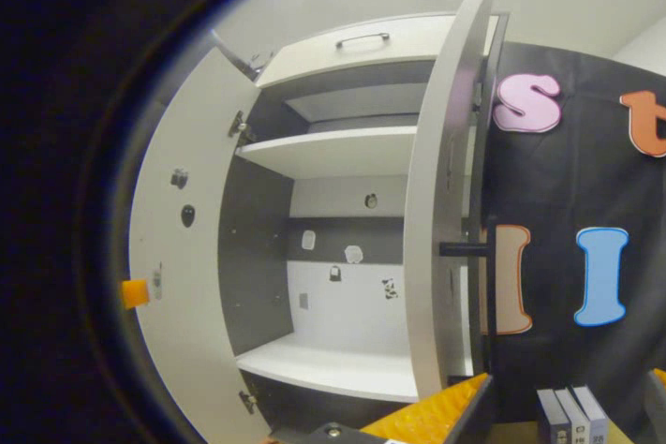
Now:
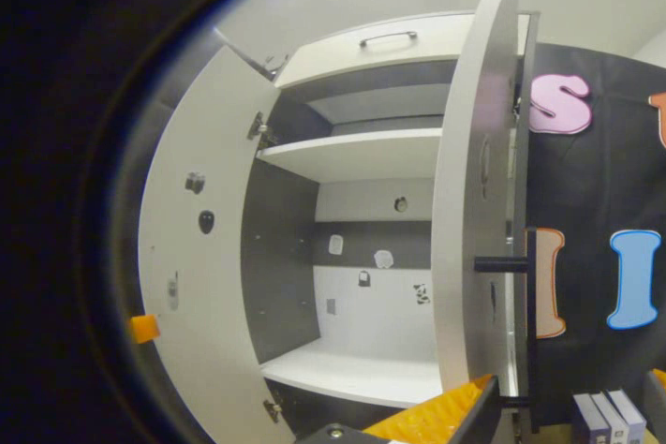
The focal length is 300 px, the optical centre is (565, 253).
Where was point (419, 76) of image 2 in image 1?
[391, 76]
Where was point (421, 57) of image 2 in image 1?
[394, 58]
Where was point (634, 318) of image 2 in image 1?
[601, 316]
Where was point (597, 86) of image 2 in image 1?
[568, 85]
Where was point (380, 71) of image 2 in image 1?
[355, 71]
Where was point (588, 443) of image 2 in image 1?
[550, 438]
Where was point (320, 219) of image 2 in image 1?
[294, 215]
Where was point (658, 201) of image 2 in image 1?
[626, 199]
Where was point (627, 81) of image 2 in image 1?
[599, 81]
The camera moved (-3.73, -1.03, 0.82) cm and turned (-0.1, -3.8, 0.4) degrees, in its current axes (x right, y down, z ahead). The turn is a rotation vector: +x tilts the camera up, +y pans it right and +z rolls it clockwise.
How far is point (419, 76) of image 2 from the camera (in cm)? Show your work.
Match in image 1: (391, 76)
Lens distortion: too large to triangulate
Estimated depth ≈ 41.8 cm
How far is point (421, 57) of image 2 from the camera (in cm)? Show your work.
Match in image 1: (394, 58)
Lens distortion: too large to triangulate
Estimated depth ≈ 36.0 cm
